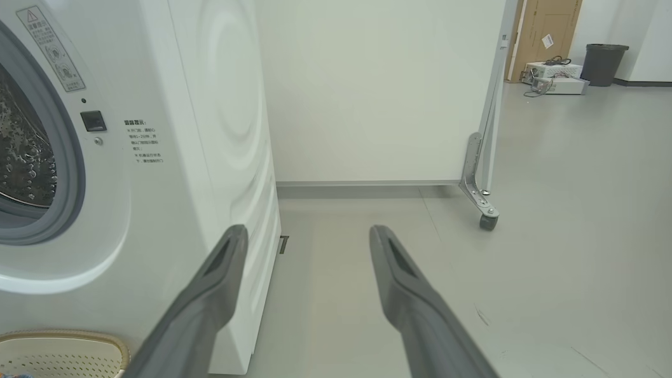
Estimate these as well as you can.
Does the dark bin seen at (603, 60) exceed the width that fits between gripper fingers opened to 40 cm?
No.
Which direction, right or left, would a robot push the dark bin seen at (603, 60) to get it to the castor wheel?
Left.
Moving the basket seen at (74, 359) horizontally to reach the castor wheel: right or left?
Right.
